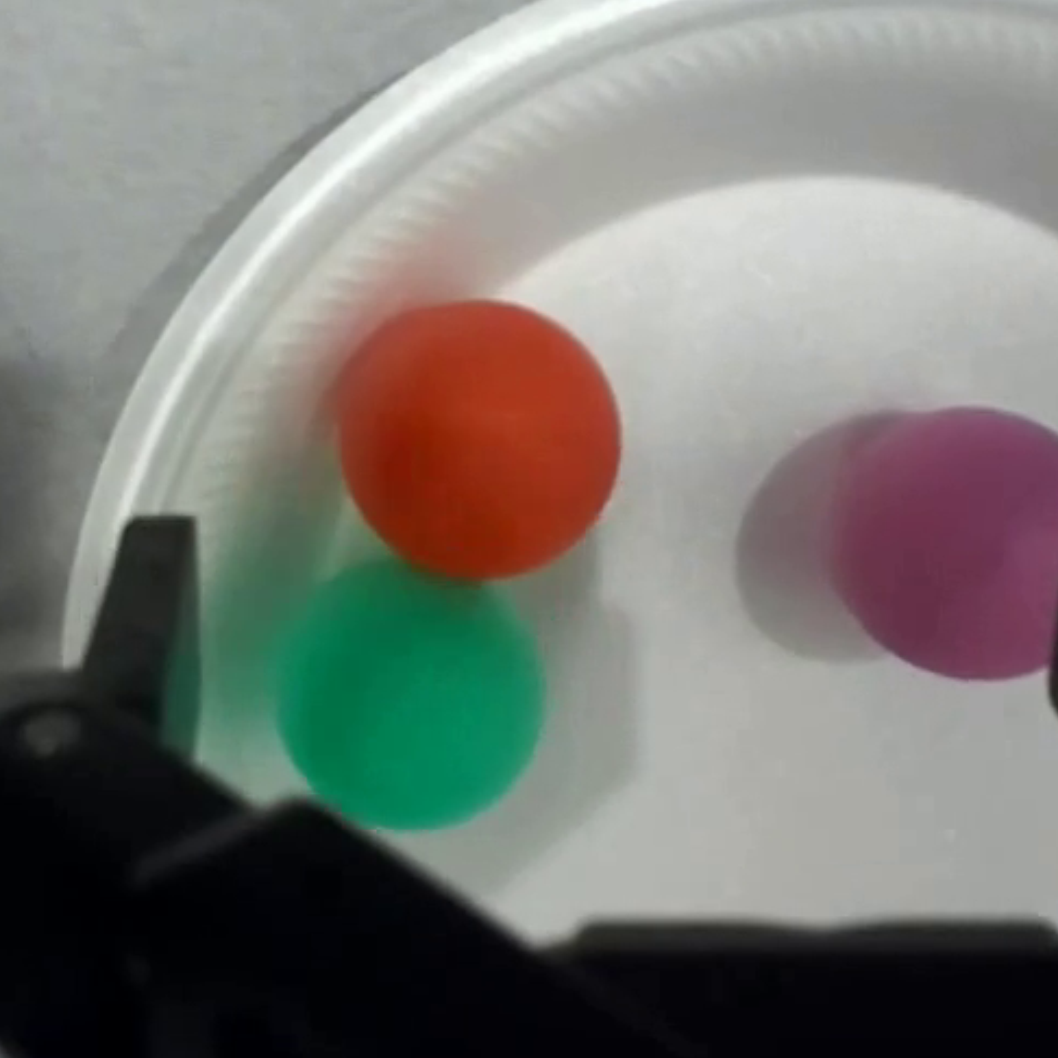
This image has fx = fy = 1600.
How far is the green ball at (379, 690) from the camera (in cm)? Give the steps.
True size ≈ 4.2 cm
Endpoints: (275, 658), (539, 740)
Apparent size = √((539 − 275)² + (740 − 658)²) = 276 px
Depth = focal length × true size / apparent size = 1600 × 4.2 / 276 = 24.3 cm
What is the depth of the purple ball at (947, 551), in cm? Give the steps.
True size ≈ 4.0 cm
Endpoints: (902, 659), (1007, 412)
Apparent size = √((1007 − 902)² + (659 − 412)²) = 268 px
Depth = focal length × true size / apparent size = 1600 × 4.0 / 268 = 23.9 cm
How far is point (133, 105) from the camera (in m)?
0.242
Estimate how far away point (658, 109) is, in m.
0.234
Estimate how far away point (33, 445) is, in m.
0.254
